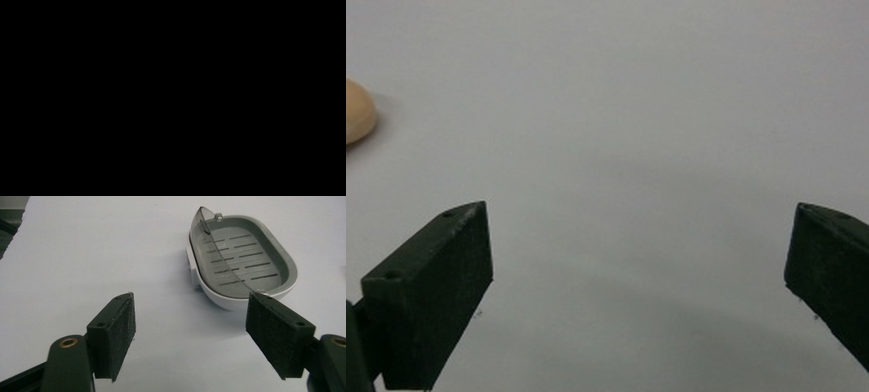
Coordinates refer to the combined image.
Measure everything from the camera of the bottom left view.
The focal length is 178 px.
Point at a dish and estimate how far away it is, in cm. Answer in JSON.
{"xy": [246, 262], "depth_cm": 18.4}
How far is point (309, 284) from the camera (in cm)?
22.9
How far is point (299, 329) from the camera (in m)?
0.066
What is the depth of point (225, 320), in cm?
17.7
